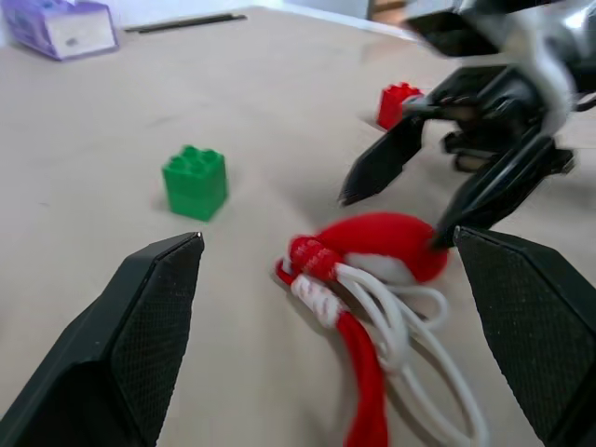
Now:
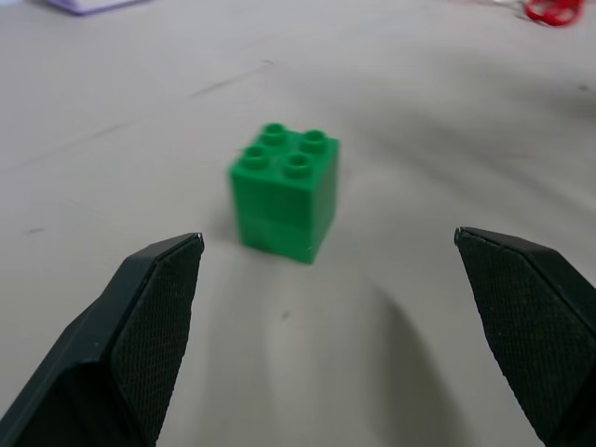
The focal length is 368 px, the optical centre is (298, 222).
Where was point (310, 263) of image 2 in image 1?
[207, 220]
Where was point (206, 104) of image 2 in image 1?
[155, 133]
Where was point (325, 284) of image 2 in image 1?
[214, 230]
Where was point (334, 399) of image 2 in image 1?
[208, 274]
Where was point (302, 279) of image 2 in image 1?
[202, 228]
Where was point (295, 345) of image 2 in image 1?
hidden
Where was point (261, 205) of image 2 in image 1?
[179, 187]
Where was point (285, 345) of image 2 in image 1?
hidden
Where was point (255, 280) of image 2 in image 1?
[176, 229]
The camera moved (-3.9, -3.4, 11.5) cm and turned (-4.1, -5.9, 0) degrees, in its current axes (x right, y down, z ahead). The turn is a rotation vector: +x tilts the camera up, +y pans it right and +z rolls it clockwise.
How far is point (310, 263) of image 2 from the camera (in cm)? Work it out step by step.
Same point in image 1: (207, 220)
Lens distortion: small
With the camera's turn undone = (207, 220) rotated by (4.1, 5.9, 0) degrees = (246, 194)
Disparity in y = 194 - 263 = -69 px
Pixels from centre = 194 - 222 = -28 px
Depth = (focal length * move down - pixels from centre * move ahead) / disparity = (368 * (-3.4) - (-28) * 11.5) / (-69) = (-1251.2 - (-322)) / (-69) = -929.2 / (-69) = 13.5 cm
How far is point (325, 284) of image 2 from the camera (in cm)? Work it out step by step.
Same point in image 1: (214, 230)
Lens distortion: small
With the camera's turn undone = (214, 230) rotated by (4.1, 5.9, 0) degrees = (253, 204)
Disparity in y = 204 - 284 = -80 px
Pixels from centre = 204 - 222 = -18 px
Depth = (focal length * move down - pixels from centre * move ahead) / disparity = (368 * (-3.4) - (-18) * 11.5) / (-80) = (-1251.2 - (-207)) / (-80) = -1044.2 / (-80) = 13.1 cm
